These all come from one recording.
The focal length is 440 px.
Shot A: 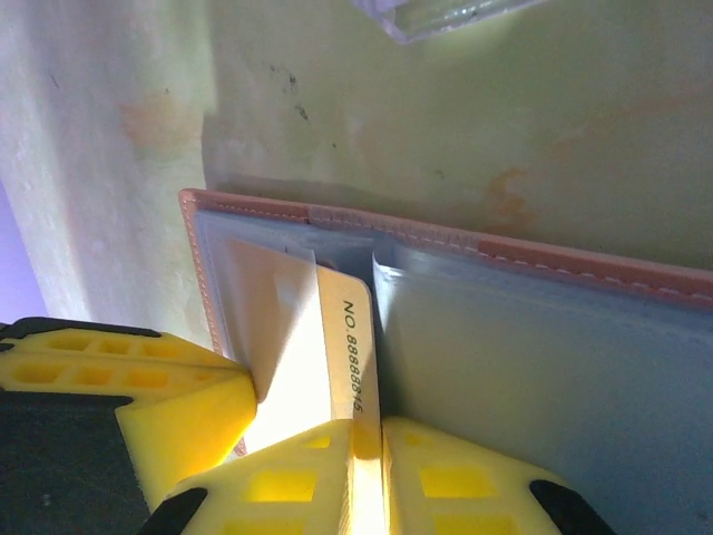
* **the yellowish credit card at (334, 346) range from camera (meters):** 0.094
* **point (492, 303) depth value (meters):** 0.068
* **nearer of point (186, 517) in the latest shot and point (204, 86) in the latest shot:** point (186, 517) in the latest shot
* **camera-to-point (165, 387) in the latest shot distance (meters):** 0.111
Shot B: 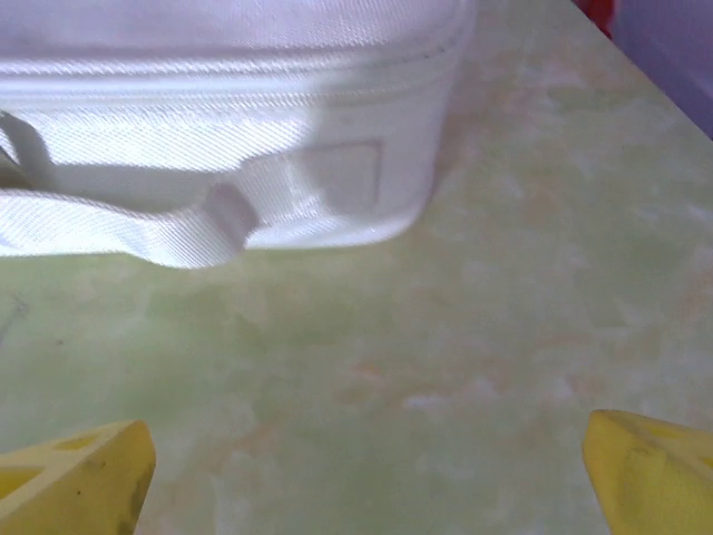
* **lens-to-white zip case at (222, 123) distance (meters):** 0.128
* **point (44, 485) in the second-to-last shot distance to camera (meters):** 0.093
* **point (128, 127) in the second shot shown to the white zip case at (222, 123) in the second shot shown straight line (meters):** 0.028
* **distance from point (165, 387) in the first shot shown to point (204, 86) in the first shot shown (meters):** 0.081
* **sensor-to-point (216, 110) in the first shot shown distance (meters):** 0.118
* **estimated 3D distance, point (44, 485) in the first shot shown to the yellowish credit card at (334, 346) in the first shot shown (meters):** 0.070
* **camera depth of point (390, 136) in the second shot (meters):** 0.140
